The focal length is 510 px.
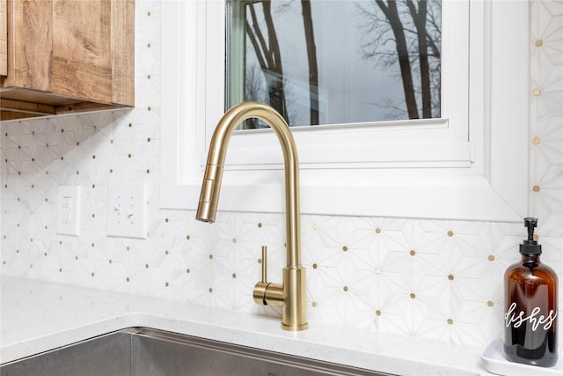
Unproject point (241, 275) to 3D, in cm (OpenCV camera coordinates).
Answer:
(-8, 18, 105)

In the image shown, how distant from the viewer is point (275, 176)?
1026 millimetres

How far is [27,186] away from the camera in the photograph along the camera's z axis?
1.43 meters

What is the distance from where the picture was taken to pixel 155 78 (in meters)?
1.18

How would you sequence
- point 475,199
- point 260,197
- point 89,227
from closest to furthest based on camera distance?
point 475,199, point 260,197, point 89,227

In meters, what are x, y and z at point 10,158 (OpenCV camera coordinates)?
(-0.80, -0.09, 1.49)

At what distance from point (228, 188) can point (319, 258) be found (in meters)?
0.25

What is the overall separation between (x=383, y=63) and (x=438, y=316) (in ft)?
1.54

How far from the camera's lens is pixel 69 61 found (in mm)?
1082

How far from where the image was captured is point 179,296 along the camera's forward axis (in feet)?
3.71

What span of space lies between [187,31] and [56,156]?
525 mm

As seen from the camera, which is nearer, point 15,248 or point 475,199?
point 475,199

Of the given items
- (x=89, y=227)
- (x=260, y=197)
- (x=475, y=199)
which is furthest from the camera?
(x=89, y=227)

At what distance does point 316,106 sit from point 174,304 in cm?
53

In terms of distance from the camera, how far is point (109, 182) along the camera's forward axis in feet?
4.09

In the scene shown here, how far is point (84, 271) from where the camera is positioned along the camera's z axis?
51.1 inches

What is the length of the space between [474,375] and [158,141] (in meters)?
0.81

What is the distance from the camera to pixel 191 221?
43.9 inches

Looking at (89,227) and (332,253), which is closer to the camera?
(332,253)

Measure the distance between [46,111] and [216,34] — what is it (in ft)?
1.71

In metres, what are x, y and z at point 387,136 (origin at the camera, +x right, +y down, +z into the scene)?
(0.20, -0.10, 0.94)

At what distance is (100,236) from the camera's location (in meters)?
1.27

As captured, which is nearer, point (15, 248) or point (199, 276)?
point (199, 276)
